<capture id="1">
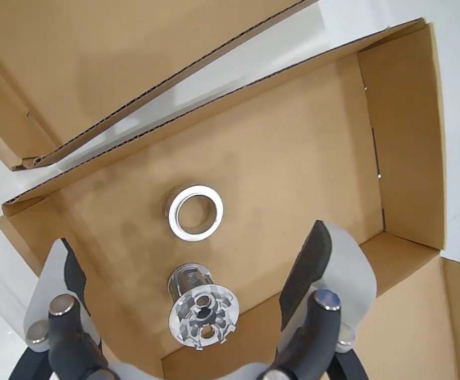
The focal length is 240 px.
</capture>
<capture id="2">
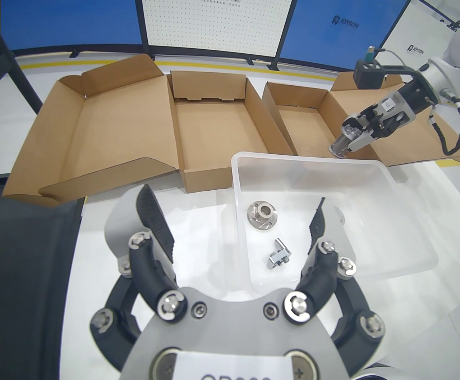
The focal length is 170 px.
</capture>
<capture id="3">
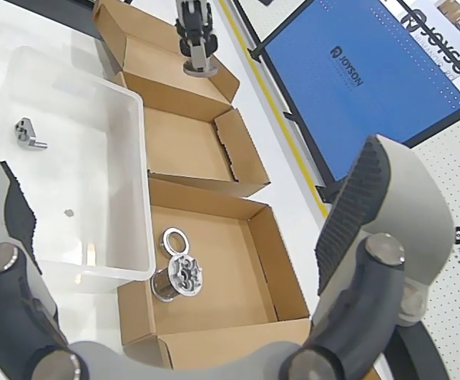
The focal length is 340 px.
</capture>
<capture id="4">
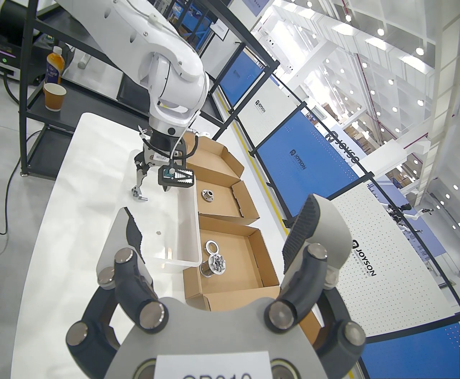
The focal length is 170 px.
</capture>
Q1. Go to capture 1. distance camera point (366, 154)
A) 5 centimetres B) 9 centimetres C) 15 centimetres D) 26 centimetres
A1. D)

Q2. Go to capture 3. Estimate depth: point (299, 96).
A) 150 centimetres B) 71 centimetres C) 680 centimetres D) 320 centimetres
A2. D)

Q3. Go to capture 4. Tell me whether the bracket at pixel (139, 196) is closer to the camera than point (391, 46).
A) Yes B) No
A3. A)

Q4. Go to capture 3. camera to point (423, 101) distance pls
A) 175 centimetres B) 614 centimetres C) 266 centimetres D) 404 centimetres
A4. C)

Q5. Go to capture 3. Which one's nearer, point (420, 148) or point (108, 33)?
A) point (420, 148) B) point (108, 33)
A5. B)

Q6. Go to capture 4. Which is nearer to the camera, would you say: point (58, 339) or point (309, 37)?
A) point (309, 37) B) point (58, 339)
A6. B)

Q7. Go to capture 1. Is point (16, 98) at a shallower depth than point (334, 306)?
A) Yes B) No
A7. B)

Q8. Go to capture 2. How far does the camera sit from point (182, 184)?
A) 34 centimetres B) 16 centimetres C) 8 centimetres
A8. A)

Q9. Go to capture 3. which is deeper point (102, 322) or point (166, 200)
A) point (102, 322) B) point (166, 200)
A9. B)

